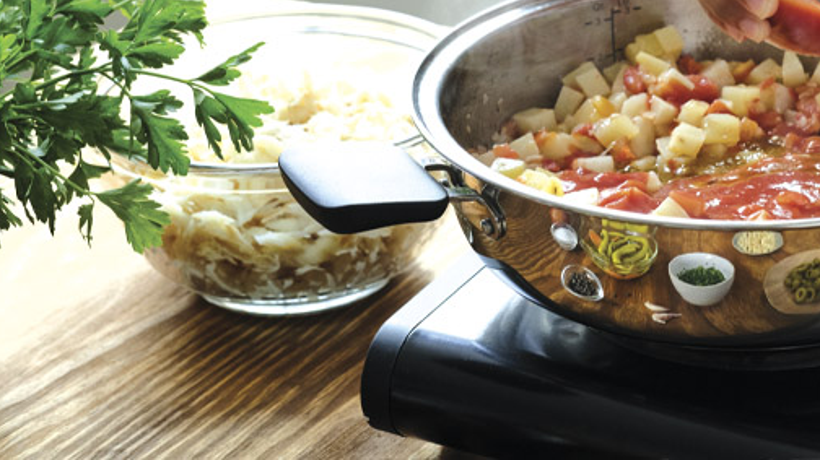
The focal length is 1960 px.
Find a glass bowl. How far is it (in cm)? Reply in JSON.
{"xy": [251, 192], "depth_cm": 88.0}
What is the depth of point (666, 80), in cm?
92.2
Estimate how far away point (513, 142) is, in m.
0.910
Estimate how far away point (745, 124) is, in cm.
89.9
